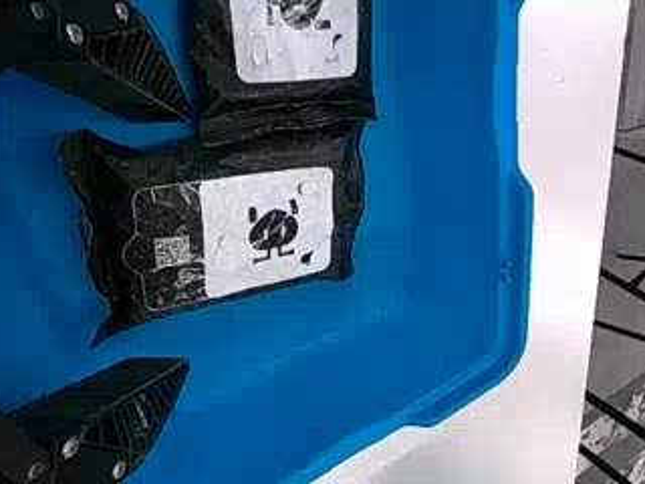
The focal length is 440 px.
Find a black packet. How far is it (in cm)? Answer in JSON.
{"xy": [222, 224], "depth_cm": 18.6}
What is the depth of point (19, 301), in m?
0.18
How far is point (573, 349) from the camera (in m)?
0.45
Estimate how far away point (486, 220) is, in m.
0.23
